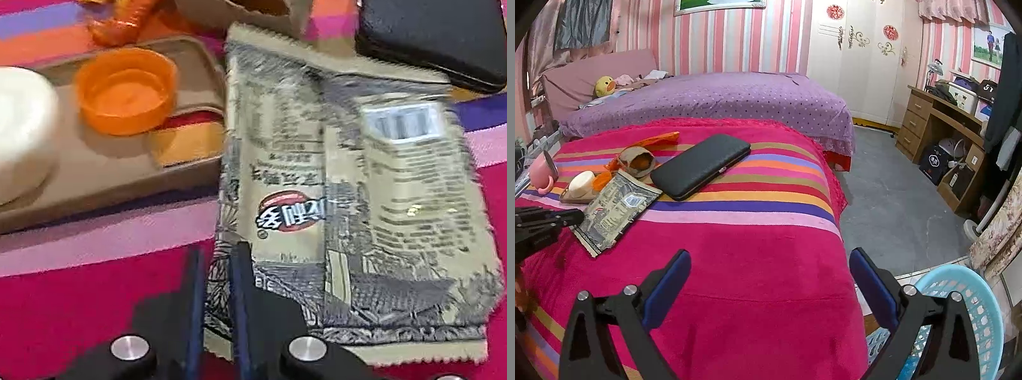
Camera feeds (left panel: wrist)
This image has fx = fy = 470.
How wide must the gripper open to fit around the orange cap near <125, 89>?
Roughly 40 millimeters.
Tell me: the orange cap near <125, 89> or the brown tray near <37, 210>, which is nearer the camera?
The brown tray.
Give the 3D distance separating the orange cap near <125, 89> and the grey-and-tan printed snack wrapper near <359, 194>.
Roughly 96 millimeters.
